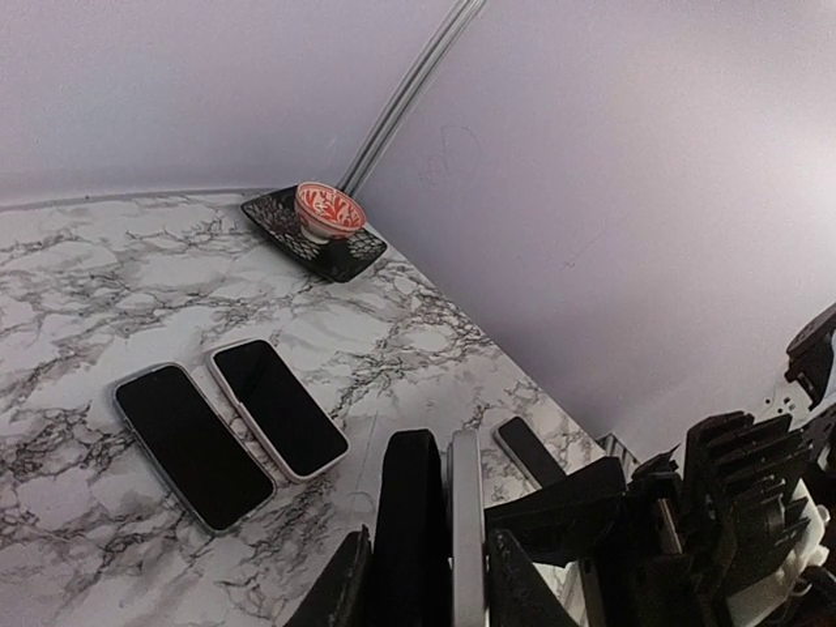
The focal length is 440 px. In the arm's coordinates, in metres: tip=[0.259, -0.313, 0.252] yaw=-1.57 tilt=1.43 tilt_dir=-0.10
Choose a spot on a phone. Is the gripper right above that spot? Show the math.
Phone: at (199, 457)
Where the gripper would land: (430, 551)
Offset right in the picture ≈ -0.060 m
Offset up in the picture ≈ 0.143 m
Picture right, in the arm's axes = (cos(yaw), sin(yaw)) = (cos(-1.57), sin(-1.57)) = (0.001, -1.000)
Picture up, in the arm's axes = (-sin(yaw), cos(yaw)) = (1.000, 0.001)
Move = offset right × picture right + offset up × picture up = -0.060 × (0.001, -1.000) + 0.143 × (1.000, 0.001) = (0.143, 0.060) m
New position = tip + move = (0.259, -0.313) + (0.143, 0.060) = (0.402, -0.253) m
Length of the move = √(0.143² + 0.060²) = 0.155 m
Lined up (within 0.02 m)? 0.155 ≥ 0.02, so no
